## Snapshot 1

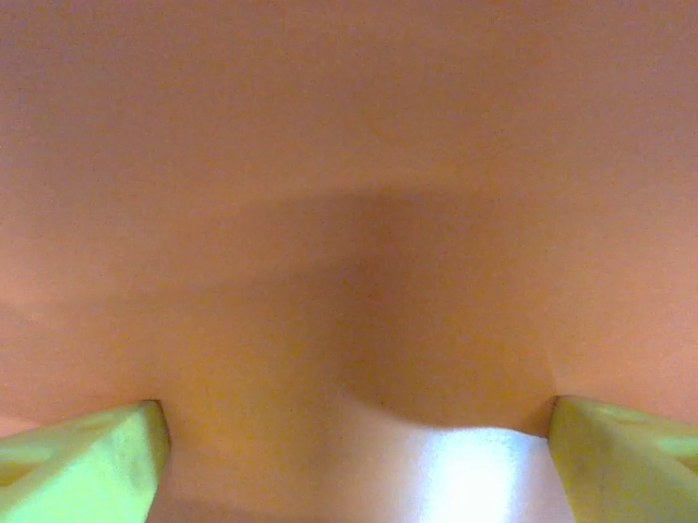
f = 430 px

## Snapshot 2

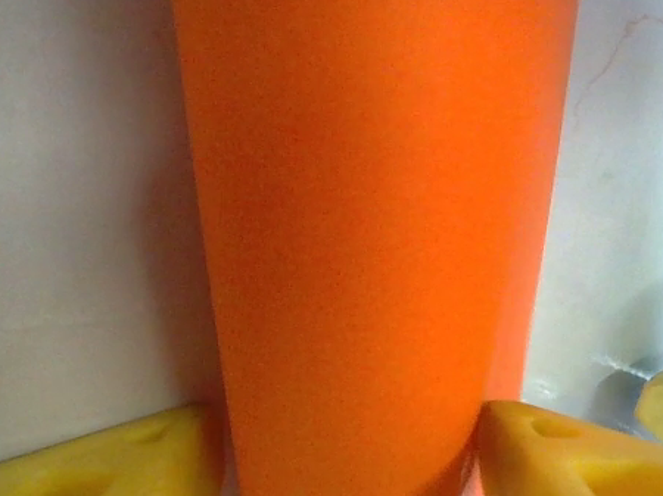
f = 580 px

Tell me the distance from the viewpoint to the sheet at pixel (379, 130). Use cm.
Maybe 6.2 centimeters.

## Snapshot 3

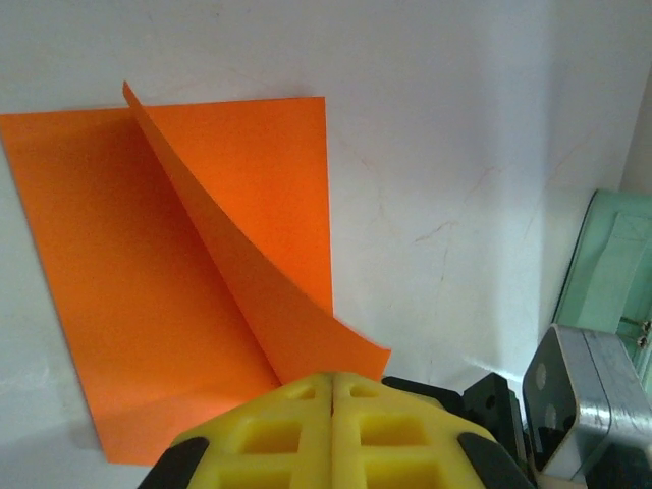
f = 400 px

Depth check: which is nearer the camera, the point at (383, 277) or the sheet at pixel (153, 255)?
Looks like the sheet at pixel (153, 255).

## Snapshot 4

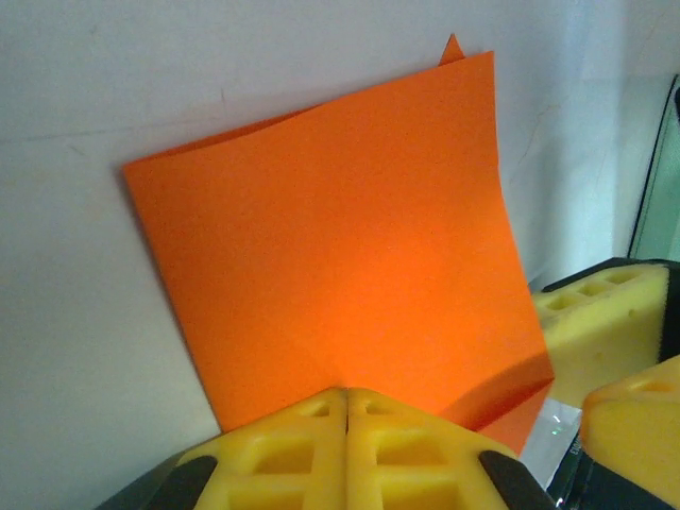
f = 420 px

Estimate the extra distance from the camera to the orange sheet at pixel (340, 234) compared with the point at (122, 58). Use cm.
Looks like 3.3 centimeters.

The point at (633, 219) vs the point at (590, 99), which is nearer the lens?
the point at (590, 99)

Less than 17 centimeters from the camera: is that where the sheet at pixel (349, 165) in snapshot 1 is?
Yes.

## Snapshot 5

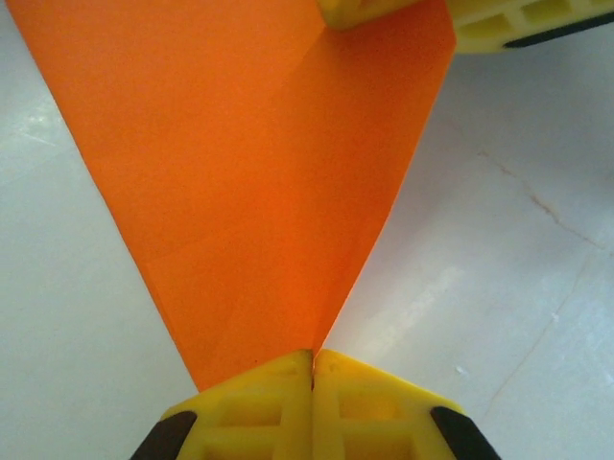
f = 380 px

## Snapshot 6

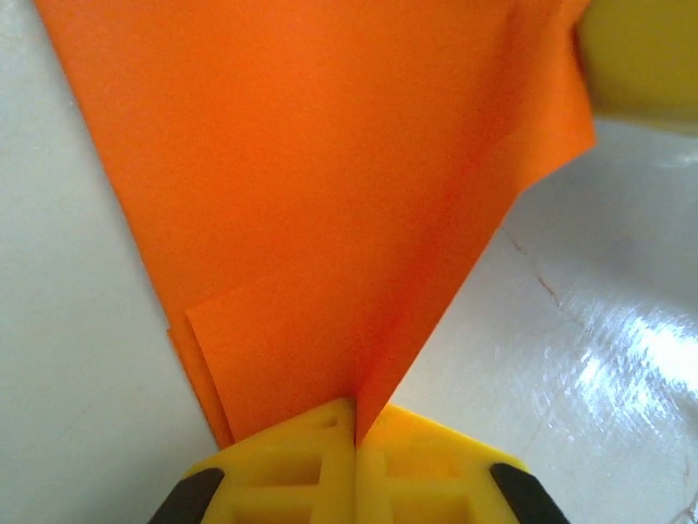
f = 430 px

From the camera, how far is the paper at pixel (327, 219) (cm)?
Close to 9.1 centimeters.

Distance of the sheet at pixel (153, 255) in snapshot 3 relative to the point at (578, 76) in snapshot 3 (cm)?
Approximately 37.9 centimeters.

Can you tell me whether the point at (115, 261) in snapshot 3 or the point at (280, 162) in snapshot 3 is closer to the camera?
The point at (115, 261) in snapshot 3 is nearer the lens.

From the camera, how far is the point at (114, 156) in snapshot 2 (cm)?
That's 7.2 centimeters.

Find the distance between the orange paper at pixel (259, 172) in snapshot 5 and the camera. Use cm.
It's 10.6 centimeters away.

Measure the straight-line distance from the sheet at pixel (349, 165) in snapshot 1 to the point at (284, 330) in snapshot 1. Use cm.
Roughly 3.5 centimeters.

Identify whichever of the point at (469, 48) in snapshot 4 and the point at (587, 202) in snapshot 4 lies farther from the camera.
The point at (587, 202) in snapshot 4, it's more distant.

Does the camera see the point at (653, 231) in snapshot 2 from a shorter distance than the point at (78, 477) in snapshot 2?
No.

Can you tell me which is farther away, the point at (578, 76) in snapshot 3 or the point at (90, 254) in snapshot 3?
The point at (578, 76) in snapshot 3 is further away.

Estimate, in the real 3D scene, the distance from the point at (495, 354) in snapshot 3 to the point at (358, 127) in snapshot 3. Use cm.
The distance is about 26.6 centimeters.

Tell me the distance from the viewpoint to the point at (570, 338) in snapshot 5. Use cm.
Depth: 12.3 centimeters.

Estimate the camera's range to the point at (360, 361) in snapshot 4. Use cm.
The point at (360, 361) in snapshot 4 sits about 9.5 centimeters away.

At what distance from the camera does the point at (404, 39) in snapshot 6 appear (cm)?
About 10.0 centimeters from the camera.

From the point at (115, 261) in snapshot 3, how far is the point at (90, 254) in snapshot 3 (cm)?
Best guess: 0.7 centimeters.

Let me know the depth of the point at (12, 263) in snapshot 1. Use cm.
8.1 centimeters.

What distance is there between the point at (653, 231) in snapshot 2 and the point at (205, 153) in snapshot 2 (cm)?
Close to 18.3 centimeters.

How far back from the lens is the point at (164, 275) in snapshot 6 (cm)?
Close to 7.8 centimeters.

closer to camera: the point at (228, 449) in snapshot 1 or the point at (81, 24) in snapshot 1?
The point at (81, 24) in snapshot 1 is closer to the camera.

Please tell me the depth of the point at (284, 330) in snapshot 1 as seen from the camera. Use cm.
8.6 centimeters, roughly.

